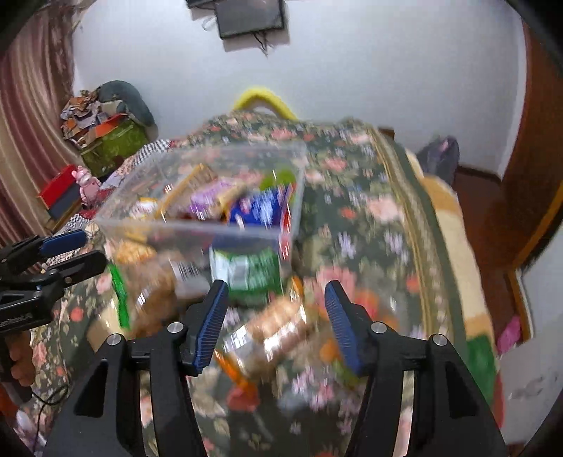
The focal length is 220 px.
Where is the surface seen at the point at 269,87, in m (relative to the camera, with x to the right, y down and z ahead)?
(-0.038, -0.926, 1.159)

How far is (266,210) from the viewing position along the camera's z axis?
217mm

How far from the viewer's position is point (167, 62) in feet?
3.343

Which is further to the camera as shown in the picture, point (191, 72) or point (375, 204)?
point (191, 72)

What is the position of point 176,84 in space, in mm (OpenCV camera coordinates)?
(-697, -1057, 1156)

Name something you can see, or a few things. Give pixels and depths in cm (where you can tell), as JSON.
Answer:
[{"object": "dark bag", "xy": [440, 158], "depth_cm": 96.4}, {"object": "green-capped bottle", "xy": [278, 179], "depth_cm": 26.0}, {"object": "pink toy", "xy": [86, 181]}, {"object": "floral bedspread", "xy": [369, 218], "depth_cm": 26.5}, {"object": "clear plastic bin", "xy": [116, 207]}, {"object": "biscuit pack", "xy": [278, 323], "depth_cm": 16.0}]

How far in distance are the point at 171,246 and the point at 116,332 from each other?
111 mm

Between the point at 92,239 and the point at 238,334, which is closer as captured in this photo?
the point at 238,334

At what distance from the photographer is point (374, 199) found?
0.292 metres

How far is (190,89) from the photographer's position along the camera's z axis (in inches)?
46.93

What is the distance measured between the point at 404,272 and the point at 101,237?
459 mm

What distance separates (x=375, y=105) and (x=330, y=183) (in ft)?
3.962

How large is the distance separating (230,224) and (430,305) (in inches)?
8.86

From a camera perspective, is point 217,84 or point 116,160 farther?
point 217,84

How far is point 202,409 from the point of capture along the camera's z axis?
0.439 feet

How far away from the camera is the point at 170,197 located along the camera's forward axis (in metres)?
0.235

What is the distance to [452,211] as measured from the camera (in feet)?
0.884

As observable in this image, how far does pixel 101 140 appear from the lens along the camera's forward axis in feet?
3.415
